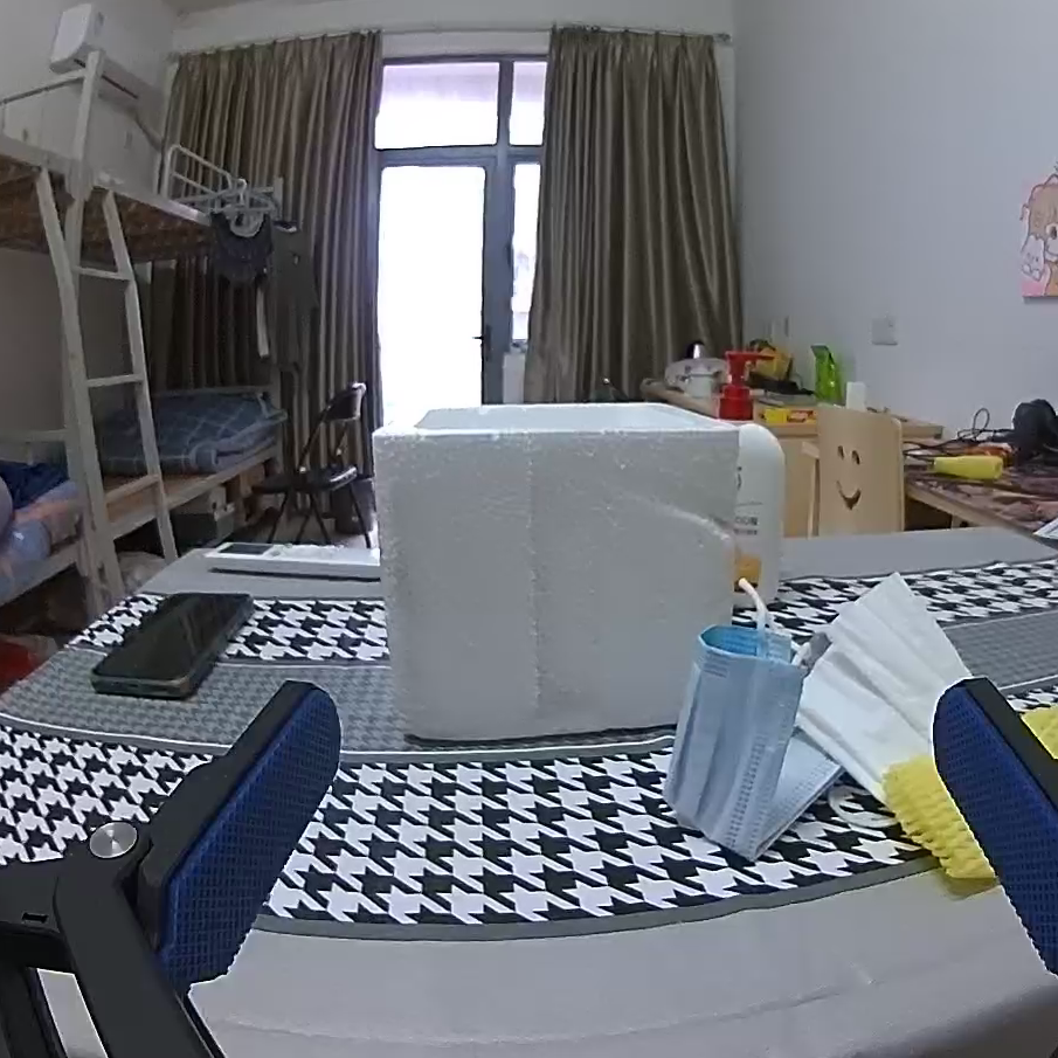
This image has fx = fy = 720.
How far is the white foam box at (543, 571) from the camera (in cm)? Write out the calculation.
Physical span ≈ 17.0 cm
Edges: (384, 574), (731, 569)
Apparent span = √((731 − 384)² + (574 − 569)²) = 347 px
Depth = focal length × physical span ÷ apparent span = 720 × 17.0 ÷ 347 = 35.3 cm
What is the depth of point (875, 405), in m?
2.386
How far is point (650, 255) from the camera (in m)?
3.771
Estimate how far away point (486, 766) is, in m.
0.330
